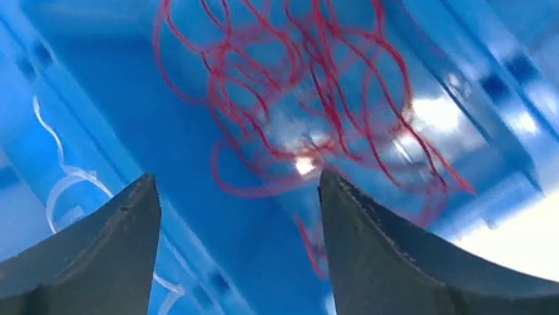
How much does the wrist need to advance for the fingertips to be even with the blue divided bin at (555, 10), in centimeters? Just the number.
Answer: 13.3
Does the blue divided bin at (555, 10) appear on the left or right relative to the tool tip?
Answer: right
